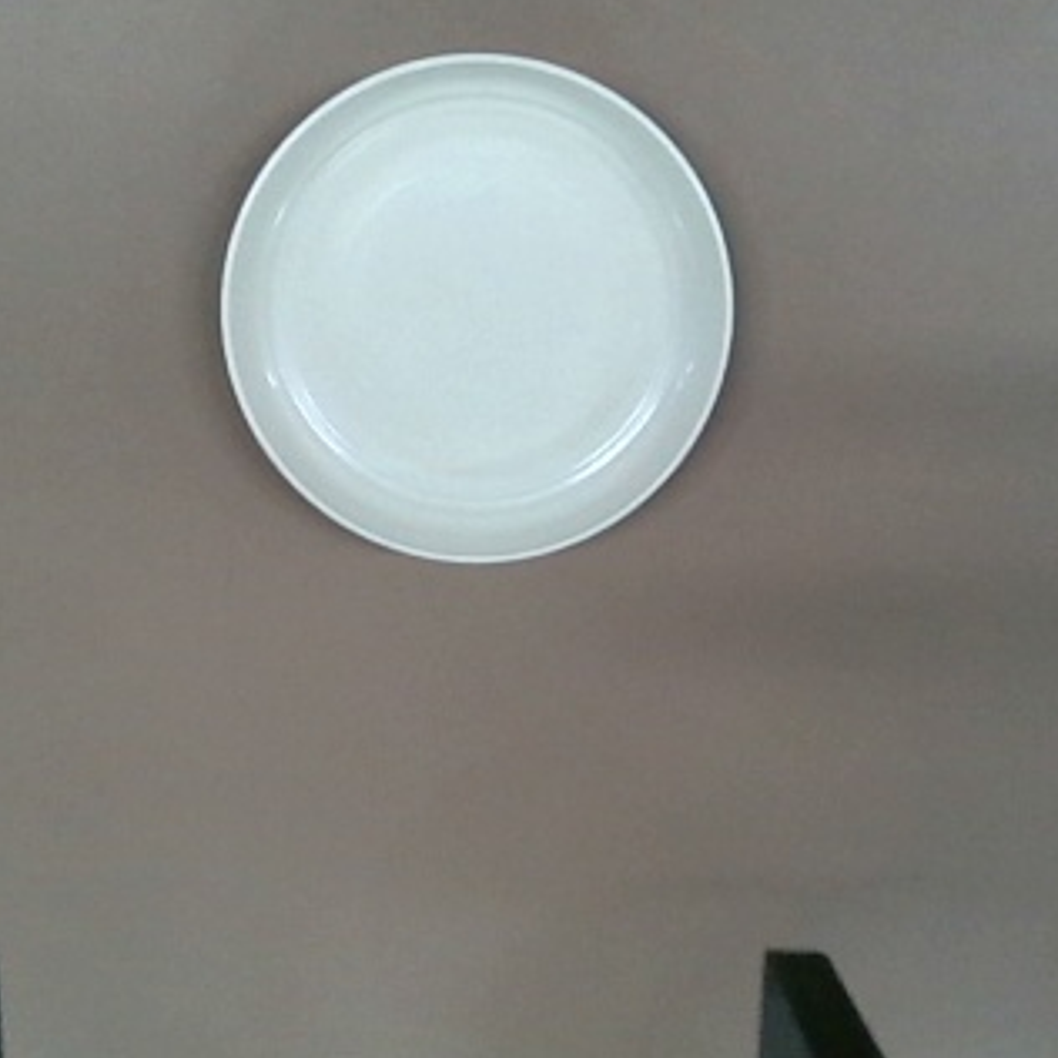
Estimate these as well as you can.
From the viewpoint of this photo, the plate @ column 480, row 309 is 52.1 cm away.
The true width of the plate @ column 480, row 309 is 19.8 cm.
